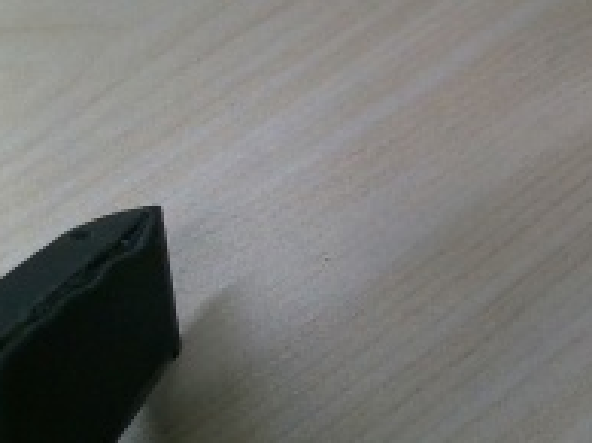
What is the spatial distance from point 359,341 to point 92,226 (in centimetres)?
4.0

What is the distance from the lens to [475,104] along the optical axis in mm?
112

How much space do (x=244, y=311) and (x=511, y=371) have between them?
0.135 ft

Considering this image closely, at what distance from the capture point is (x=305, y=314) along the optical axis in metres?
0.102

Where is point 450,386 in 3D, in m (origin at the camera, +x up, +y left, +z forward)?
(-0.024, -0.022, 0.093)

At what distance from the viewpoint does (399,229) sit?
10.5cm

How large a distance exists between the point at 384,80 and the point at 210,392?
0.060 m

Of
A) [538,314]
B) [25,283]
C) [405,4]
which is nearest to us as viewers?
[25,283]

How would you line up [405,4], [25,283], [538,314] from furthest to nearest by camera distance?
[405,4] > [538,314] > [25,283]

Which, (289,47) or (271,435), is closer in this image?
(271,435)

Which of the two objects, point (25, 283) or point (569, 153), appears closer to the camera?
point (25, 283)

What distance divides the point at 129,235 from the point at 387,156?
4.6cm

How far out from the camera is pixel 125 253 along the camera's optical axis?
8.0 cm

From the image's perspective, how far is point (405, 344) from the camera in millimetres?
97

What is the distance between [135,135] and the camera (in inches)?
4.80

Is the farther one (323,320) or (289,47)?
(289,47)

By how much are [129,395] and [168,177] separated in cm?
4.6

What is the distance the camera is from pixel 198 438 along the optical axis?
0.321ft

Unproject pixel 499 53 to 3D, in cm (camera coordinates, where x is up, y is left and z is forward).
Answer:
(3.1, -3.7, 11.5)

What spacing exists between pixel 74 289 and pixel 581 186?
7.6cm

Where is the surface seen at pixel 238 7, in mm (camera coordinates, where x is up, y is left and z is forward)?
(42, 11, 130)

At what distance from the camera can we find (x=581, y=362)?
91mm

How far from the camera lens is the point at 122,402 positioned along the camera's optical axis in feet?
0.261
